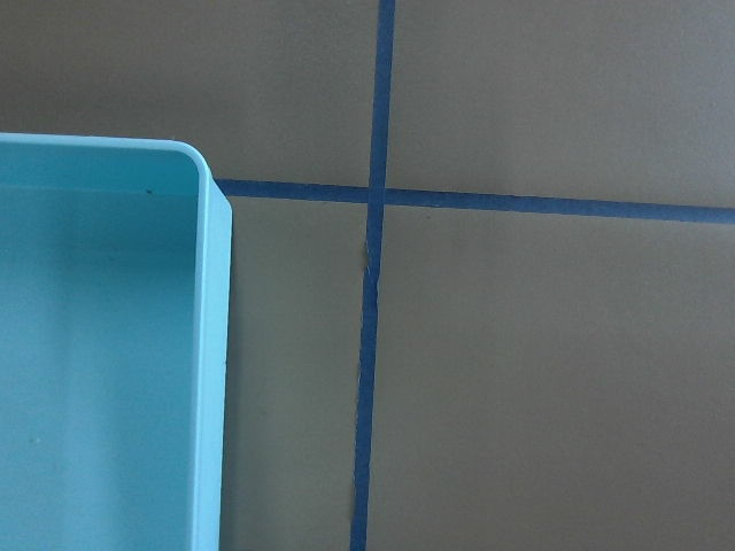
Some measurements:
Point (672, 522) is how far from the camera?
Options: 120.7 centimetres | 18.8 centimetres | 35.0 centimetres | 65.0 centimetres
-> 35.0 centimetres
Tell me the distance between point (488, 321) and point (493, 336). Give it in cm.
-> 1.0 centimetres
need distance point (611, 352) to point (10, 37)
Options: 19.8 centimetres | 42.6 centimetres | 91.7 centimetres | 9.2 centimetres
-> 42.6 centimetres
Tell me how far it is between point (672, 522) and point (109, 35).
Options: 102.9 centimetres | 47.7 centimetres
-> 47.7 centimetres
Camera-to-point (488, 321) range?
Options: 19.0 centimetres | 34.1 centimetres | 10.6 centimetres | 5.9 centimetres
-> 34.1 centimetres
